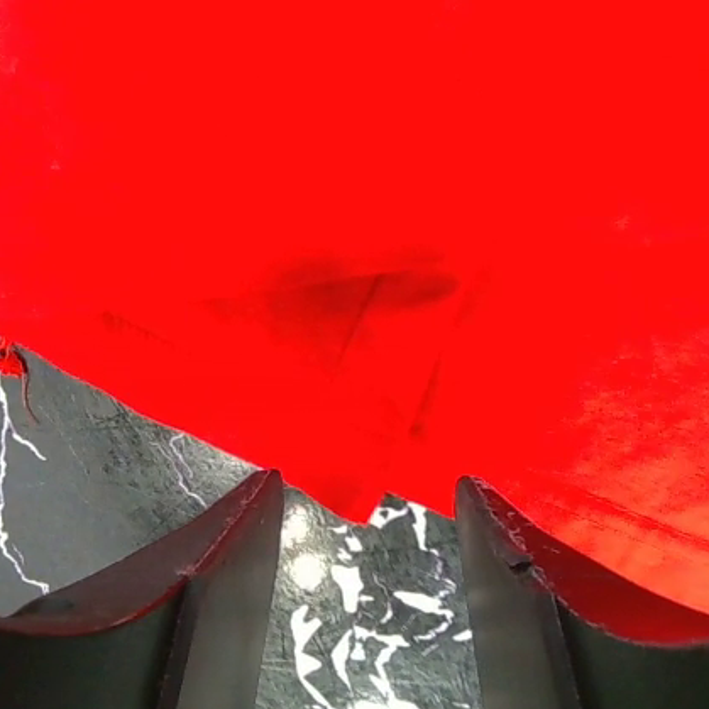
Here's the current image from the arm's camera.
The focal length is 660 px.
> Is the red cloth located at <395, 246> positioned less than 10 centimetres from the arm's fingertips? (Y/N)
Y.
